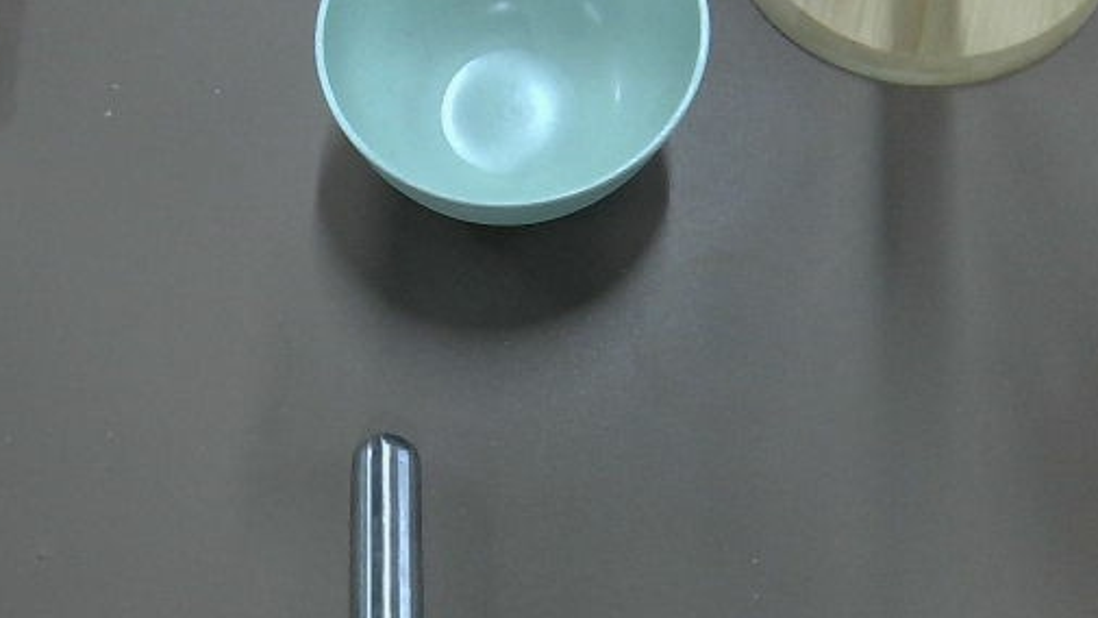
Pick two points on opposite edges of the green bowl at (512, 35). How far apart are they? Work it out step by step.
Physical size ≈ 13.1 cm
Opposite edges: (316, 56), (705, 56)
Apparent size = 705 − 316 = 389 px
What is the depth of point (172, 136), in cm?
41.0
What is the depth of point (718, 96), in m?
0.391
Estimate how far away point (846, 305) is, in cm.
36.5
